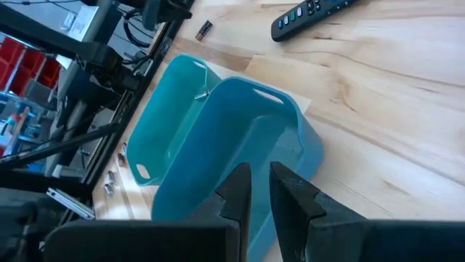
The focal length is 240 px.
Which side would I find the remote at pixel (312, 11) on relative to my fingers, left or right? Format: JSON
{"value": "right"}
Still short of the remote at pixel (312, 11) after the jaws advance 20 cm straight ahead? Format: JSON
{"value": true}
